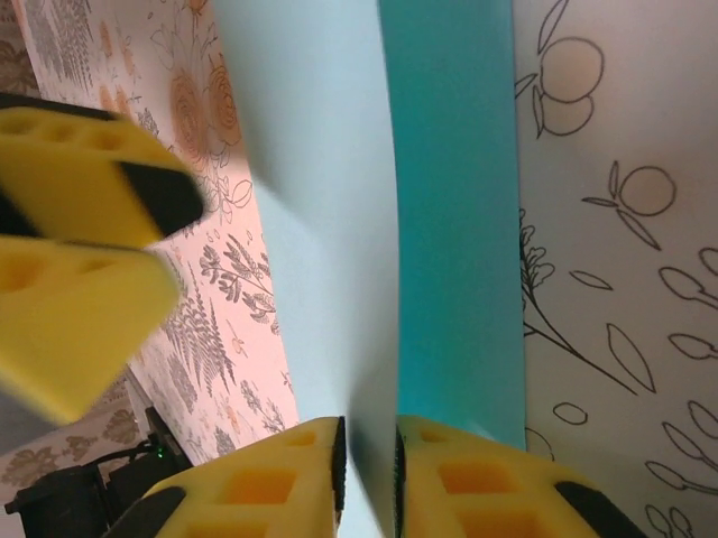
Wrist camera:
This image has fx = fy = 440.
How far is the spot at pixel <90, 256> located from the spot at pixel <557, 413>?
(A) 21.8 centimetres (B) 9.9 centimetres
B
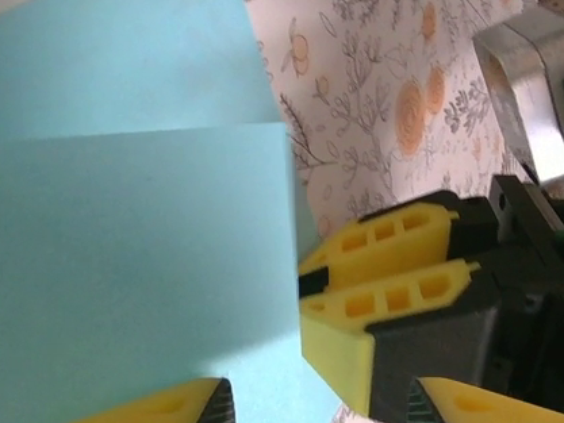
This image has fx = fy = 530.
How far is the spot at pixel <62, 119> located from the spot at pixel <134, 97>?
2.0 centimetres
